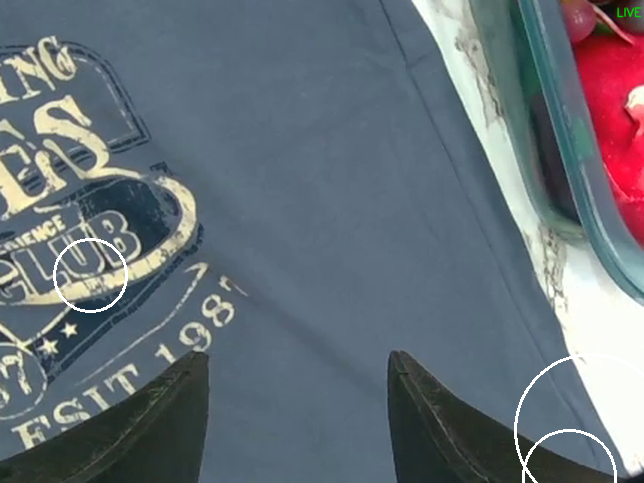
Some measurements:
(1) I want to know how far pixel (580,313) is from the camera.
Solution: Its depth is about 33.2 cm.
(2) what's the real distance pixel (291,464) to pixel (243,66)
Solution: ~19.7 cm
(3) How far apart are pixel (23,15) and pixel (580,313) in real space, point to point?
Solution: It comes to 31.9 cm.
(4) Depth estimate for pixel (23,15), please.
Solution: Somewhere near 25.9 cm.
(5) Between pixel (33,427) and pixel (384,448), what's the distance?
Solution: Approximately 17.1 cm.
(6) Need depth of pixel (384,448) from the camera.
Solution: Roughly 30.0 cm from the viewpoint.
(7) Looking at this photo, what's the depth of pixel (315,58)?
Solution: Roughly 29.4 cm from the viewpoint.
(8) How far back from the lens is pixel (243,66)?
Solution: Approximately 28.5 cm.
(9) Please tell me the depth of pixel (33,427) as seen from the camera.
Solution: 25.8 cm from the camera.
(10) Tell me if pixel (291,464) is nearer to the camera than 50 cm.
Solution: Yes
